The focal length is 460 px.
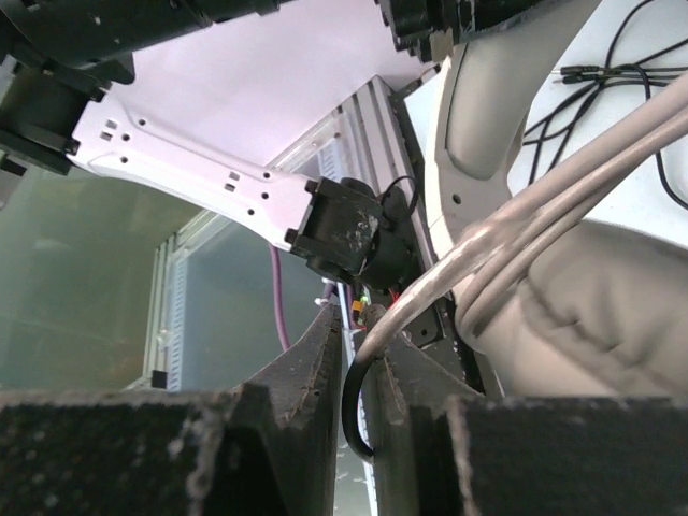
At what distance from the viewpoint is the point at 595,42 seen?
44.5 centimetres

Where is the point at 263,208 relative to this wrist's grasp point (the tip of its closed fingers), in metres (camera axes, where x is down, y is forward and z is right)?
(-0.061, 0.250, -0.071)

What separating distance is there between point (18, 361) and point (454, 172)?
6.177ft

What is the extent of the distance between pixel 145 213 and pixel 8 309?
0.596m

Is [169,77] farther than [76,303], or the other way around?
[76,303]

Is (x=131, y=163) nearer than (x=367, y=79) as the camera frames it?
Yes

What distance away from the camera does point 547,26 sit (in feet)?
0.508

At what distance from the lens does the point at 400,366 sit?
0.094m

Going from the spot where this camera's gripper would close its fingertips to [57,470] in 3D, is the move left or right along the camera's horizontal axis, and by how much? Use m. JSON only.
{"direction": "left", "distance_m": 0.022}

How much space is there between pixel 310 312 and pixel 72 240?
0.974 m

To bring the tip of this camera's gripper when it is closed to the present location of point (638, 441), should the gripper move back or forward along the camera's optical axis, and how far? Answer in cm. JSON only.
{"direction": "back", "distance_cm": 11.8}

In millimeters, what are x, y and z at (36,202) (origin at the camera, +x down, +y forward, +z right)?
(-136, 1148, -759)

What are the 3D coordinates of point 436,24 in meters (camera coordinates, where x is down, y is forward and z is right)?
(-0.069, 0.134, 0.027)

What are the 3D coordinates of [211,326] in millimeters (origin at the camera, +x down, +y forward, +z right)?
(108, 734, -209)

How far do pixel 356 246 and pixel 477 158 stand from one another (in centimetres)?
24.6

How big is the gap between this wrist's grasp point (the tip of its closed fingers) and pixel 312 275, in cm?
46.1

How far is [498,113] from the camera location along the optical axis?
0.538 feet

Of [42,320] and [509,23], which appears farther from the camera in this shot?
[42,320]

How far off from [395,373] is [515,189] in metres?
0.403

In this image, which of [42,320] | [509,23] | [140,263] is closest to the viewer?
[509,23]

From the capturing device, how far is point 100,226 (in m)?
1.246

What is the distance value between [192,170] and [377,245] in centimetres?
18.2

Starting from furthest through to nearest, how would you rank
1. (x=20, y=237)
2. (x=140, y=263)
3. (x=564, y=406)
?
1. (x=140, y=263)
2. (x=20, y=237)
3. (x=564, y=406)

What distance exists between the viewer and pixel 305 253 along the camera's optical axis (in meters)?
0.406

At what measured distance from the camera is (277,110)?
0.705 m

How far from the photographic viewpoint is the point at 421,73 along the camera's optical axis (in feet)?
2.177

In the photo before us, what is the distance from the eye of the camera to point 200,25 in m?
0.144
